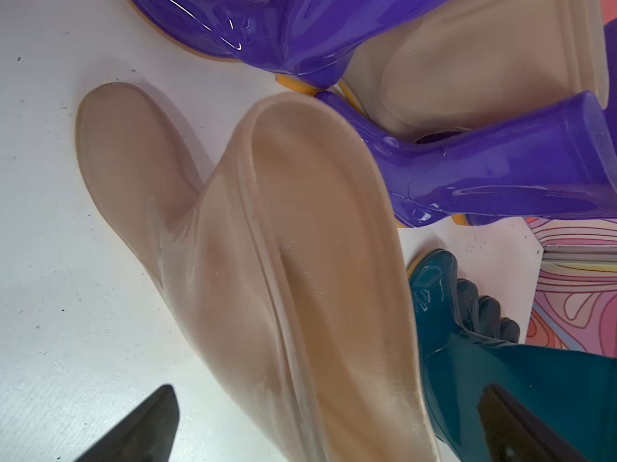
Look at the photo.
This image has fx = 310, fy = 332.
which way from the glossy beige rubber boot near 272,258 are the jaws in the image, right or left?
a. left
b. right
b.
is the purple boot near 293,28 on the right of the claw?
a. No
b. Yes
a.
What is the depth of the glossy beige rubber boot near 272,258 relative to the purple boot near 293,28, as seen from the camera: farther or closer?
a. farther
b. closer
b.
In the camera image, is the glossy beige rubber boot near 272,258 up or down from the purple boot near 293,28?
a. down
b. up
a.
